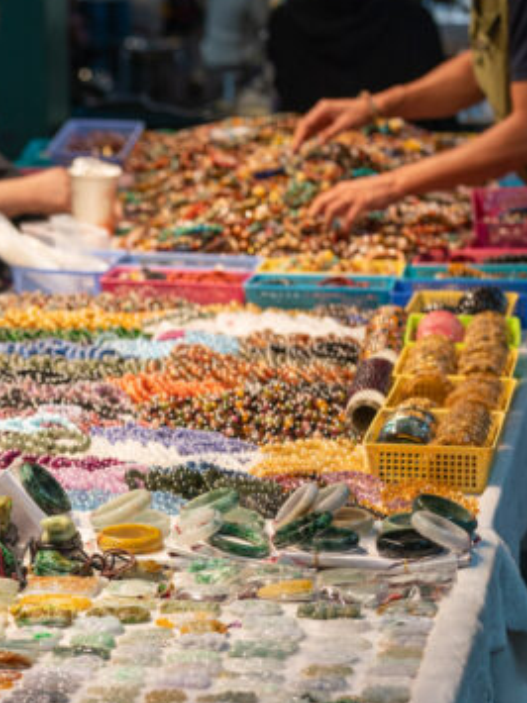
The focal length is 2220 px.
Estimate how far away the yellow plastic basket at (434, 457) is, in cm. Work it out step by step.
Edges: (364, 451), (510, 410)
Physical size ≈ 25.0 cm
Size in the image = √((510 − 364)² + (451 − 410)²) = 152 px
Depth = focal length × physical size ÷ size in the image = 2220 × 25.0 ÷ 152 = 365.1 cm
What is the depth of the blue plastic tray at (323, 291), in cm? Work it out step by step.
Edges: (244, 291), (396, 294)
Physical size ≈ 34.4 cm
Size in the image = √((396 − 244)² + (294 − 291)²) = 152 px
Depth = focal length × physical size ÷ size in the image = 2220 × 34.4 ÷ 152 = 502.4 cm
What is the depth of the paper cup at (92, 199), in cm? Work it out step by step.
Edges: (95, 157), (95, 228)
Physical size ≈ 18.6 cm
Size in the image = 228 − 157 = 71 px
Depth = focal length × physical size ÷ size in the image = 2220 × 18.6 ÷ 71 = 581.6 cm
